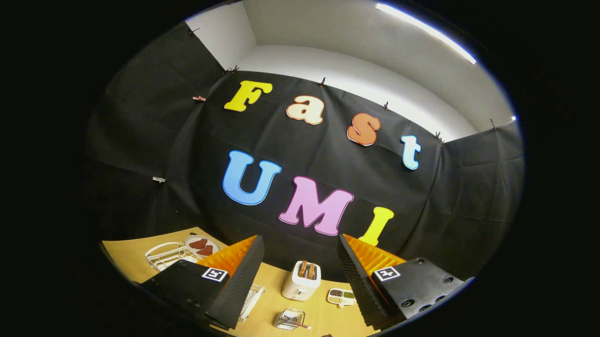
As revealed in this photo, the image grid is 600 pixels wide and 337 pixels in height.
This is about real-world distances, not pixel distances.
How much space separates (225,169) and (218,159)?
0.305 feet

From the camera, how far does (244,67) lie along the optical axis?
1.114 metres

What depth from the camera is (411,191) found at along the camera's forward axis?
83.1 cm

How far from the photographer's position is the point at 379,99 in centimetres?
100.5

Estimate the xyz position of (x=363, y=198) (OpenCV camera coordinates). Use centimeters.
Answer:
(34.7, 15.7, 82.9)

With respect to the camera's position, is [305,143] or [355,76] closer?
[305,143]

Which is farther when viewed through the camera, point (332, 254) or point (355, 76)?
point (355, 76)

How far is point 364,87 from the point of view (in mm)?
1036

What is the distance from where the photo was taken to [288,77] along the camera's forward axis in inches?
37.84

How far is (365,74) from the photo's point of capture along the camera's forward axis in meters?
1.078

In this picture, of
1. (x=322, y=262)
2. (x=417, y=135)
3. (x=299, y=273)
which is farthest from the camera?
(x=417, y=135)

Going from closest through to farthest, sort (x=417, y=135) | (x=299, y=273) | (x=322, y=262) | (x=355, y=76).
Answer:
1. (x=299, y=273)
2. (x=322, y=262)
3. (x=417, y=135)
4. (x=355, y=76)

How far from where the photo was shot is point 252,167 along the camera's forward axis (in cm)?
84.4

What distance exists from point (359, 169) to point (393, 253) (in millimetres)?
728

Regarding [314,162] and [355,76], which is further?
[355,76]

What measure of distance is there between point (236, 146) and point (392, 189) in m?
1.006

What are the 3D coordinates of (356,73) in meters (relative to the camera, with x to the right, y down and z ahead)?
(0.496, -1.090, 1.078)

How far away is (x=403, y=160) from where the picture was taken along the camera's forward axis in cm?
84.3

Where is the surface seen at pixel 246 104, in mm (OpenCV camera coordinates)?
(-400, -560, 914)

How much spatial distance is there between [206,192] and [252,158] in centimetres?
40.2

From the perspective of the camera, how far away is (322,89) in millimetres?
936

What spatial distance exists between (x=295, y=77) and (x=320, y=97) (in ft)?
1.013

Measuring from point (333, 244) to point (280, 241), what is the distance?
0.307 m
